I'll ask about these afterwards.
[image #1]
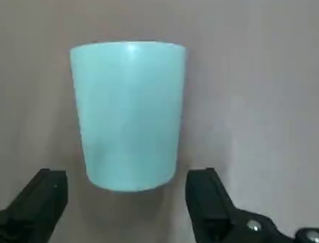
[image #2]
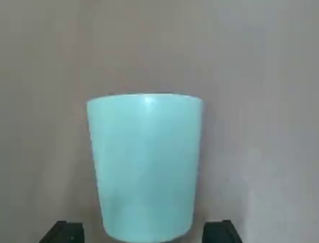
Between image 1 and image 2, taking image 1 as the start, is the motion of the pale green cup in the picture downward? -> yes
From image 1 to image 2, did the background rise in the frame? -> no
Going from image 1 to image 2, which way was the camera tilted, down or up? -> up
